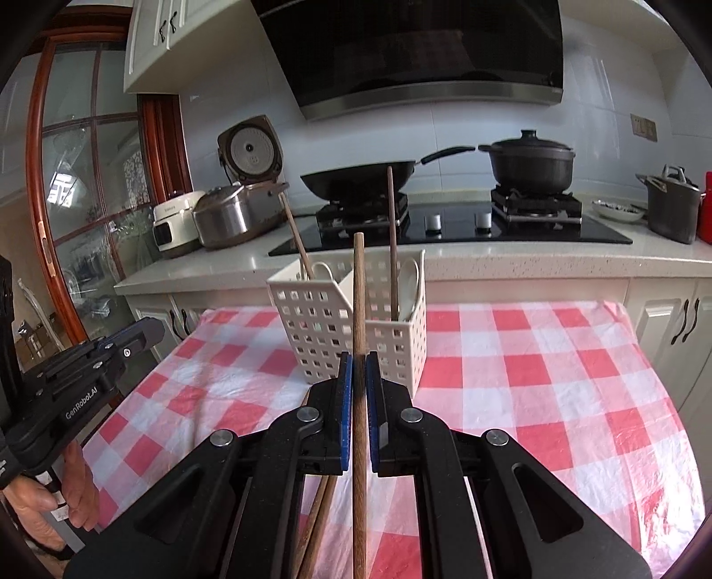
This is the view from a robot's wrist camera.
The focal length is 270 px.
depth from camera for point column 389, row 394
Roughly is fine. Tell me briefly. From the viewpoint of this photo, point column 389, row 394 is 9 cm away.
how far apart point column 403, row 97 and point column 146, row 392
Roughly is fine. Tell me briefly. The distance from point column 403, row 97 to point column 146, row 392 is 103 cm.
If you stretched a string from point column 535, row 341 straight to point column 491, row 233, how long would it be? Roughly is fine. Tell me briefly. The 3D distance between point column 535, row 341 and point column 491, row 233 comes to 24 cm.
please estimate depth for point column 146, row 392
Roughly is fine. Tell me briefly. From the viewpoint of this photo, point column 146, row 392 is 35 cm away.
